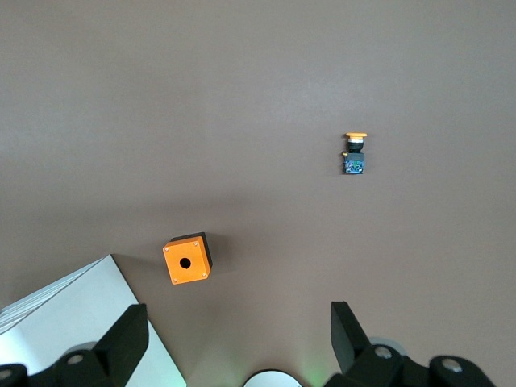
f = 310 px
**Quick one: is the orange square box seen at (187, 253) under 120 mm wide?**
Yes

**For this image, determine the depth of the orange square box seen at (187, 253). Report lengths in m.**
Roughly 0.592 m from the viewpoint.

